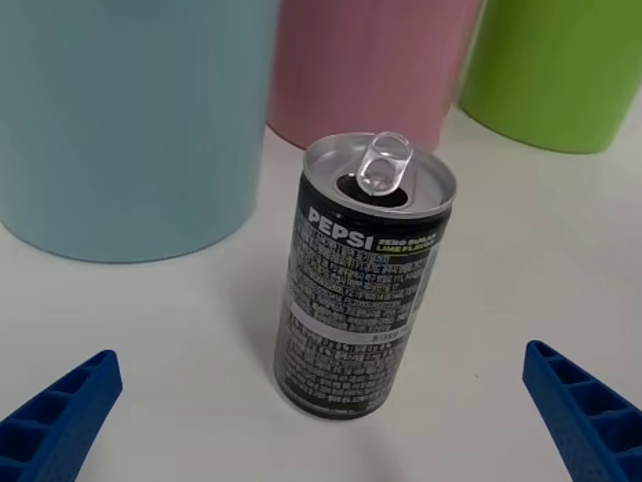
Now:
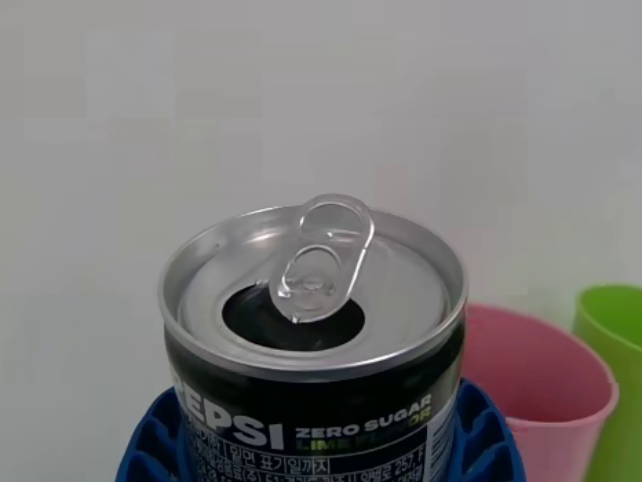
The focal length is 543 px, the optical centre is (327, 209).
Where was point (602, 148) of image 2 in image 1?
out of view
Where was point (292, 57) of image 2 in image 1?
out of view
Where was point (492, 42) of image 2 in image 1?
out of view
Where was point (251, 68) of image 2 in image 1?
out of view
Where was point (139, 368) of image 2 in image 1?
out of view
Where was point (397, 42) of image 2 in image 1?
out of view
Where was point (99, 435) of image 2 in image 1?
out of view
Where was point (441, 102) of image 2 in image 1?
out of view
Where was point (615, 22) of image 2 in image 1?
out of view
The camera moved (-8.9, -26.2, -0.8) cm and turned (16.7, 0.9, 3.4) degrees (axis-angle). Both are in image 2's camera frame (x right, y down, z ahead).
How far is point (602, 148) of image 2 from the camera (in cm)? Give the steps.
In image 1: out of view, so can't triangulate
Depth ≈ 53.1 cm
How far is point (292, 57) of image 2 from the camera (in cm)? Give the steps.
In image 1: out of view, so can't triangulate
Depth ≈ 34.6 cm
